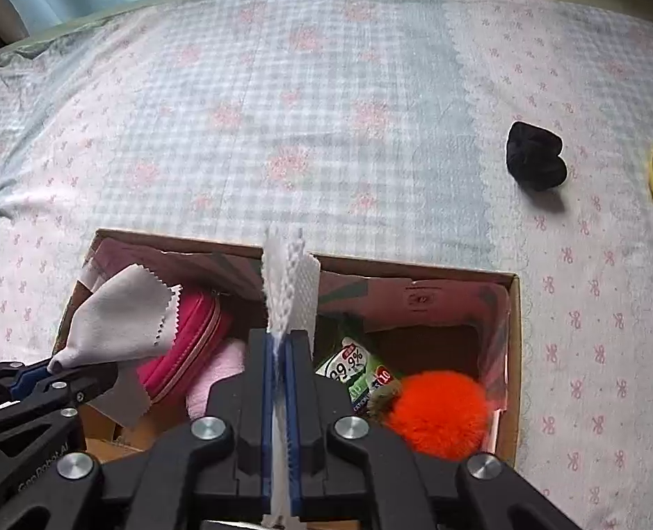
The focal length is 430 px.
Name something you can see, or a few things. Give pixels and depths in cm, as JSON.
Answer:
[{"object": "orange pompom", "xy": [441, 411], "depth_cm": 26.2}, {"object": "checked bedsheet", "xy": [274, 109], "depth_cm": 46.9}, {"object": "folded white paper towel", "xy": [291, 283], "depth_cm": 13.1}, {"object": "black scrunchie", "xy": [536, 164], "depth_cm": 36.5}, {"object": "box", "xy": [511, 317], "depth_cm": 25.1}]

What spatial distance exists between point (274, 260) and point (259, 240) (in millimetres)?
272

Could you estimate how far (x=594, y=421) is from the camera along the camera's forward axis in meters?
0.295

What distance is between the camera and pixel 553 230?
369mm

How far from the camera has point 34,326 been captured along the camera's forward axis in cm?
39.5

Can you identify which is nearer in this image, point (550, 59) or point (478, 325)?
point (478, 325)

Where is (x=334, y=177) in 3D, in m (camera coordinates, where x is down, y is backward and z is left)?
(-0.087, -0.422, -0.008)

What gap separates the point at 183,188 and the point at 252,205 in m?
0.087

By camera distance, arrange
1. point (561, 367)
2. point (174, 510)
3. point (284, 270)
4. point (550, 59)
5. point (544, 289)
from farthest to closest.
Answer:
point (550, 59) > point (544, 289) > point (561, 367) > point (284, 270) > point (174, 510)

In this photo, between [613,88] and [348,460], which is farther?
[613,88]

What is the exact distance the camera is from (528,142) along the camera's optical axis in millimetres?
373

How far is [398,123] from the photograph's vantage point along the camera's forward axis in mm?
439

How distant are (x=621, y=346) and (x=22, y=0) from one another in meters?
1.446

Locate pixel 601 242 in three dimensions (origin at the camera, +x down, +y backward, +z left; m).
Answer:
(-0.017, -0.356, -0.272)

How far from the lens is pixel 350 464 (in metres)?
0.074

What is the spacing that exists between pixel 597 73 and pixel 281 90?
1.364ft

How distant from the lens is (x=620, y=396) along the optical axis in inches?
11.71

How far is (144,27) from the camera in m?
0.589
